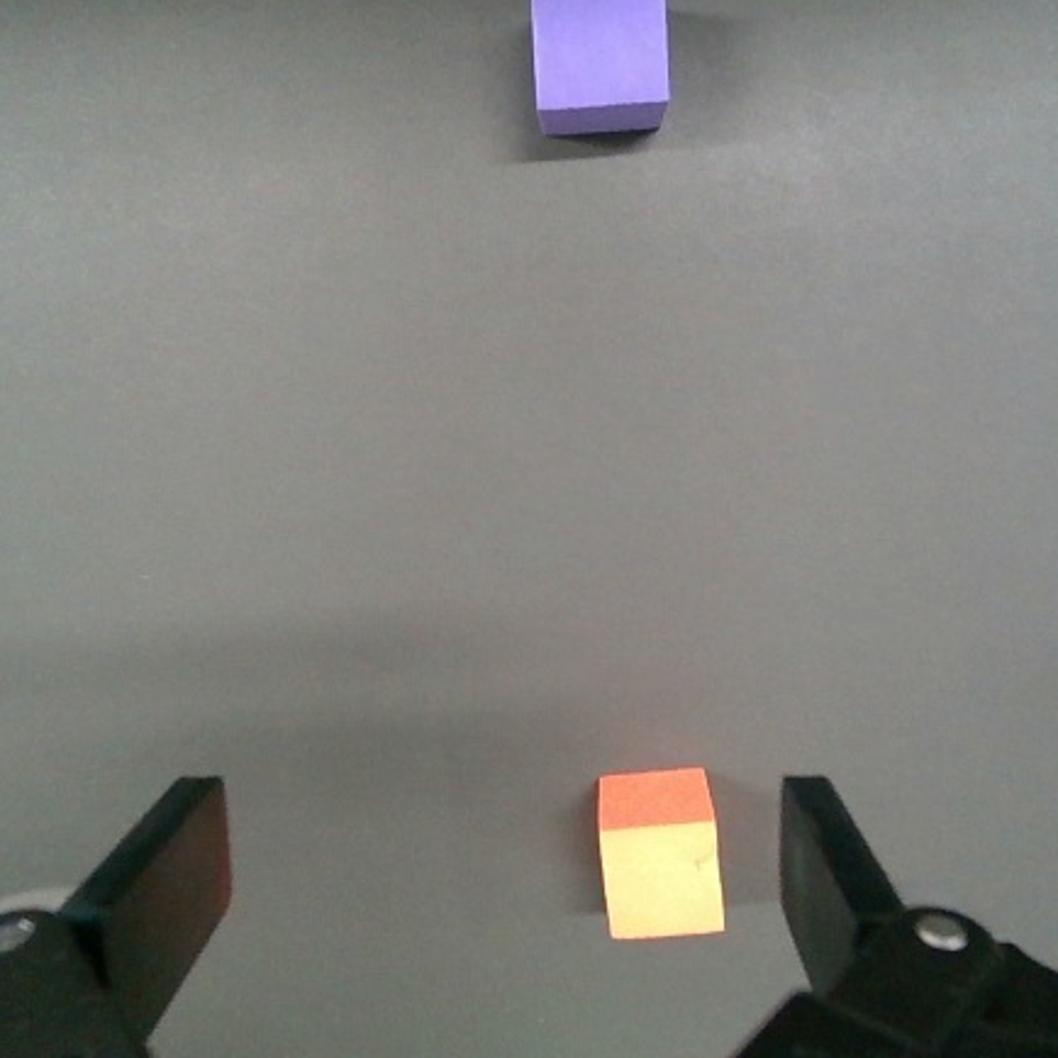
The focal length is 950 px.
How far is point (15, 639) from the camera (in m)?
0.55
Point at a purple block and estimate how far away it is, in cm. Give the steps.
Location: (598, 20)
Opposite edges: (536, 55), (667, 46)
Size in the image = √((667 − 536)² + (55 − 46)²) = 131 px
Physical size ≈ 6.0 cm
Depth = focal length × physical size / size in the image = 950 × 6.0 / 131 = 43.5 cm
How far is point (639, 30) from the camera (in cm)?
42.9
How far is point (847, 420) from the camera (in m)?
0.51
